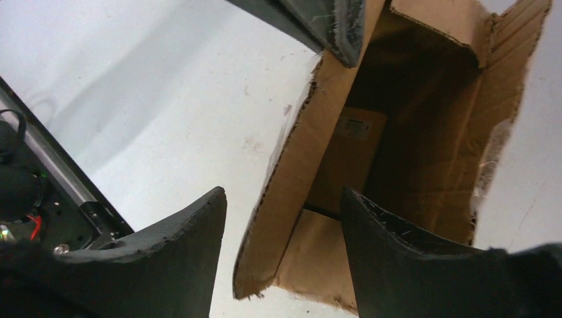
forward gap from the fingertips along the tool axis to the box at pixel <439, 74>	3.4 inches.
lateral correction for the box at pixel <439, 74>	Right by 4.2 inches.
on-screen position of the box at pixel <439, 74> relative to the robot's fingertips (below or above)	Above.
